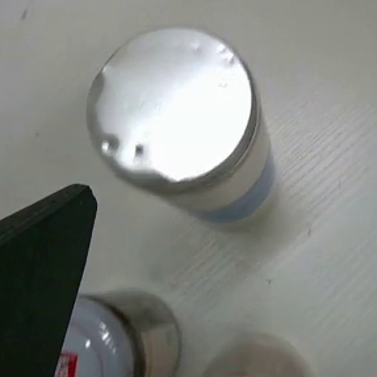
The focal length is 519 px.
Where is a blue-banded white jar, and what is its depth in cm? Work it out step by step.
Position in the image: (183, 126)
Edge pixels: (96, 150), (261, 110)
Apparent size = sqrt((261 - 96)^2 + (150 - 110)^2) = 170 px
Actual size: about 5.4 cm
Depth = focal length * actual size / apparent size = 519 * 5.4 / 170 = 16.5 cm
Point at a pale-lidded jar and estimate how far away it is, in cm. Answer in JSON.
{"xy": [104, 369], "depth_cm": 20.1}
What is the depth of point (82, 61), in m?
0.355
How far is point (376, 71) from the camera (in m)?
0.336
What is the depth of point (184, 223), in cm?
31.3
